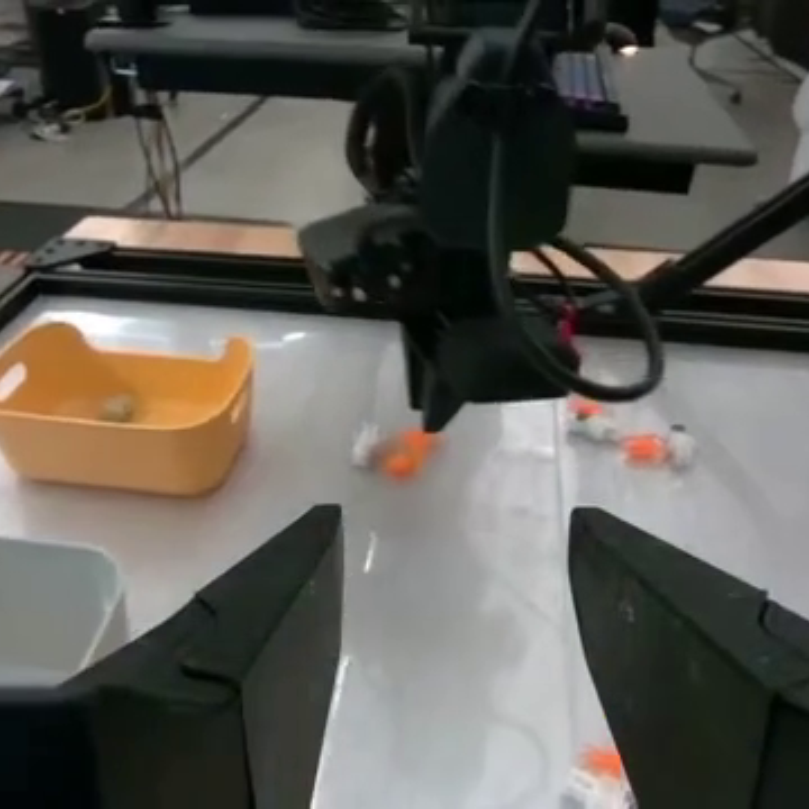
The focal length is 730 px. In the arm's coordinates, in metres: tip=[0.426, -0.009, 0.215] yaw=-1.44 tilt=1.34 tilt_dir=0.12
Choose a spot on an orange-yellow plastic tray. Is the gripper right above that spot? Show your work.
Orange-yellow plastic tray: at (165, 452)
Spot straight below the gripper: below the image
Offset right in the image: about -0.130 m
Offset up in the image: about 0.237 m
Image right, in the arm's axes = (cos(yaw), sin(yaw)) = (cos(-1.44), sin(-1.44)) = (0.130, -0.991)
Image up, in the arm's axes = (-sin(yaw), cos(yaw)) = (0.991, 0.130)
Move = offset right * image right + offset up * image up = -0.130 * (0.130, -0.991) + 0.237 * (0.991, 0.130) = (0.218, 0.160) m
Goal = tip + move = (0.426, -0.009) + (0.218, 0.160) = (0.644, 0.151) m
Length of the move = sqrt(0.218^2 + 0.160^2) = 0.270 m
Lined up (within 0.02 m)? 0.270 >= 0.02, so no
